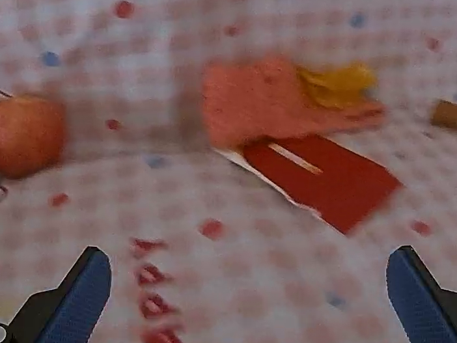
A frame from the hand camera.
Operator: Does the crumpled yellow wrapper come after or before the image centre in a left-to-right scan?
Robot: After.
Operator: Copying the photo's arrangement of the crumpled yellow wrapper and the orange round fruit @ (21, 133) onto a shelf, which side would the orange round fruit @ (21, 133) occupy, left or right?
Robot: Left.
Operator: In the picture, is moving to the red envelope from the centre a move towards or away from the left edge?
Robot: Away from.
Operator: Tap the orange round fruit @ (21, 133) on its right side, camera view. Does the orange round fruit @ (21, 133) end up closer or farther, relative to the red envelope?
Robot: Farther.
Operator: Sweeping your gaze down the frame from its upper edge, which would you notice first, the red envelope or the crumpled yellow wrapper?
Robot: The crumpled yellow wrapper.
